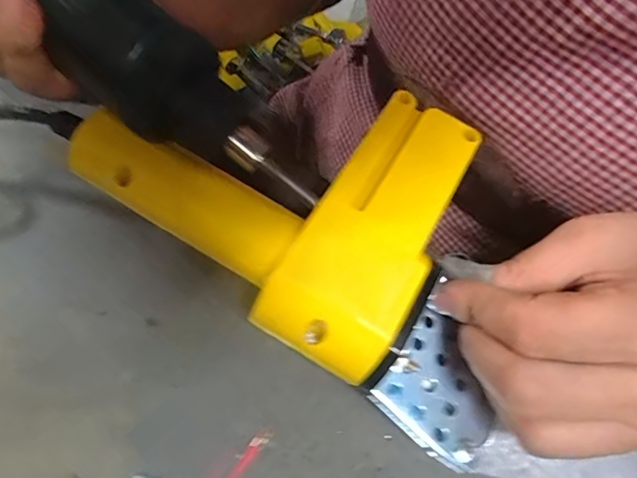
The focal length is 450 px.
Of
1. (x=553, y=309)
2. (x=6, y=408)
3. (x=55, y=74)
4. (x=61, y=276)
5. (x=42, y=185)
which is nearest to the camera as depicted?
(x=553, y=309)

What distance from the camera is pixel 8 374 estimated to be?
0.631 feet

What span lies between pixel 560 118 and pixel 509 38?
0.040 m

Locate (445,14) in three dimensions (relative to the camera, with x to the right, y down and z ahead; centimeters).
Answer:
(5.7, -10.1, 20.2)

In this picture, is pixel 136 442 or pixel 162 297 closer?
pixel 136 442

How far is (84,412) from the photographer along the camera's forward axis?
0.608ft

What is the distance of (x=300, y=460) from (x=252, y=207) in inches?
4.07

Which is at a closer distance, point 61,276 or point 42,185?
point 61,276

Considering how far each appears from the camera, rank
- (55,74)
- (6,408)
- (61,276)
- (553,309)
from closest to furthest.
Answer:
(553,309) < (55,74) < (6,408) < (61,276)

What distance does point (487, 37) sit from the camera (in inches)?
7.63

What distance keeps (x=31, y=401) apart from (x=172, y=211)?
102 mm

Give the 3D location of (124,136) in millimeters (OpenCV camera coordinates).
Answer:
(-73, -39, 171)

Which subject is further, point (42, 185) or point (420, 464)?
point (42, 185)

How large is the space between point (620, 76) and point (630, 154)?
0.031m

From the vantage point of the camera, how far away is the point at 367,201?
170mm

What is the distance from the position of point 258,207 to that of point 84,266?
9.8cm

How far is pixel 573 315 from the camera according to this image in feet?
0.414

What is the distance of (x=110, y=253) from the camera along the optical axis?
0.711 feet

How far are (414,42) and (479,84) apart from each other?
0.040 metres

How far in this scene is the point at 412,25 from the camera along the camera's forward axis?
8.64 inches

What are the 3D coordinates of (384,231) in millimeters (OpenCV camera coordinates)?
(25, -3, 167)

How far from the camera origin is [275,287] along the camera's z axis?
0.513 ft

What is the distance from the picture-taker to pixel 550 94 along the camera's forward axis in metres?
0.190
